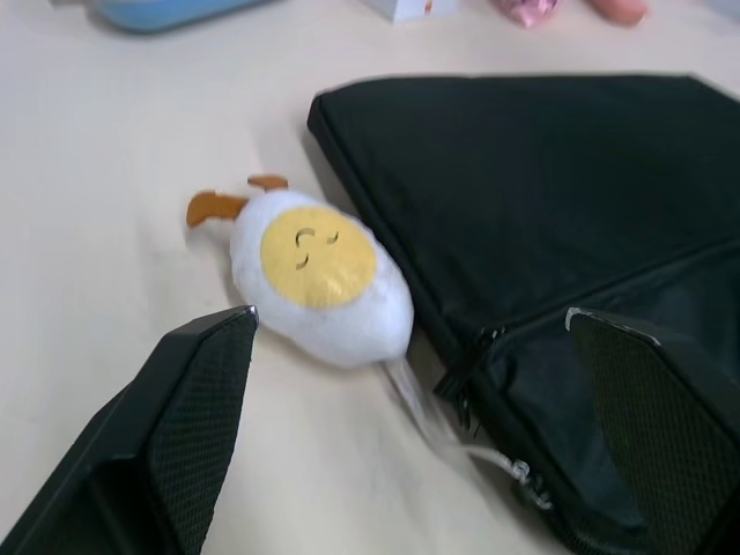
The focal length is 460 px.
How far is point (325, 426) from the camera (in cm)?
18.2
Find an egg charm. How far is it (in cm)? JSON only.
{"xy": [322, 282], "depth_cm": 17.7}
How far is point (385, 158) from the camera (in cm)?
25.6
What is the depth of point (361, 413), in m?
0.19
